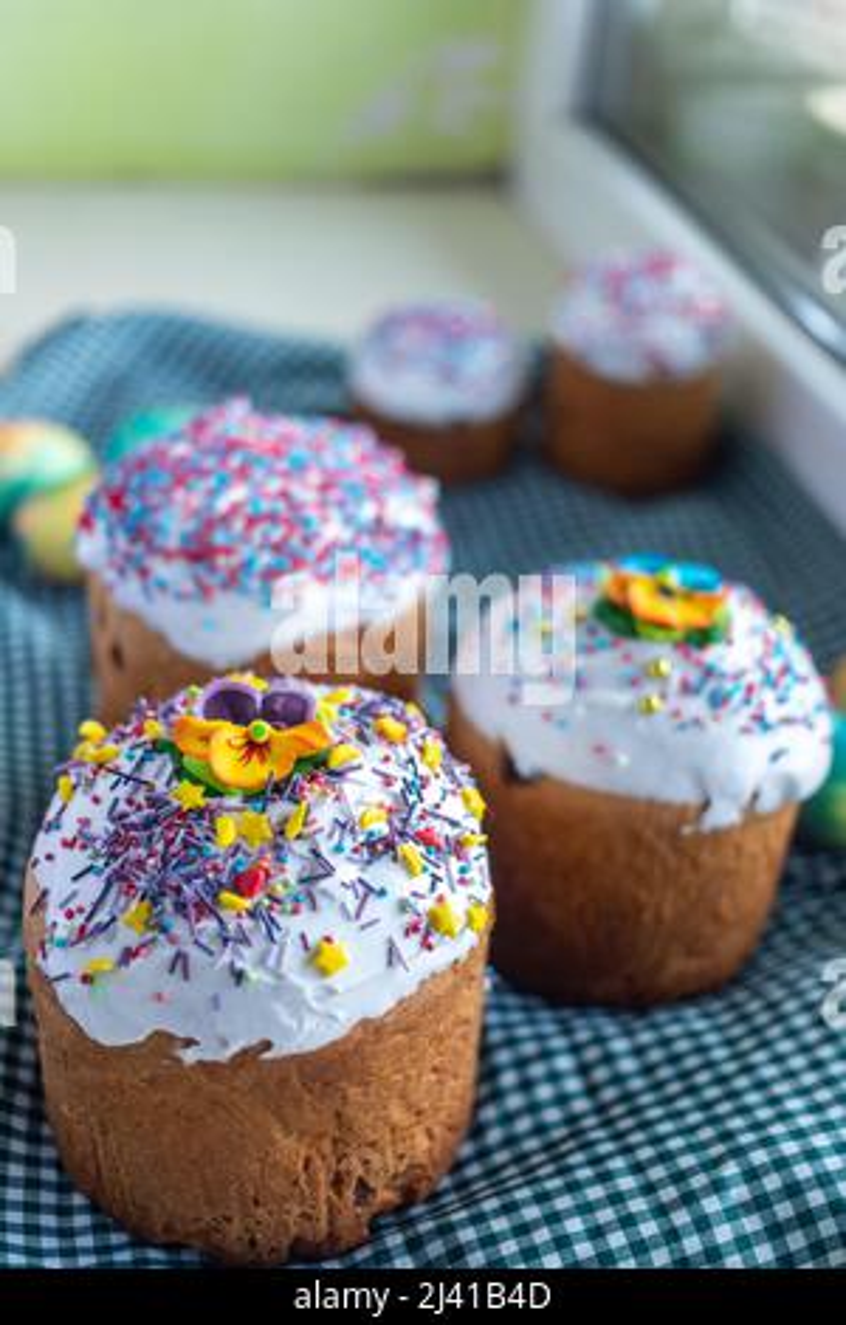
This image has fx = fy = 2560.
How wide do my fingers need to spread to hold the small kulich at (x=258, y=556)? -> about 10.1 cm
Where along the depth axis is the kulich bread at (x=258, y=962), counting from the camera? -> about 57.2 cm
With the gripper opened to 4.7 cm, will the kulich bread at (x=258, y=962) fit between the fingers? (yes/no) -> no
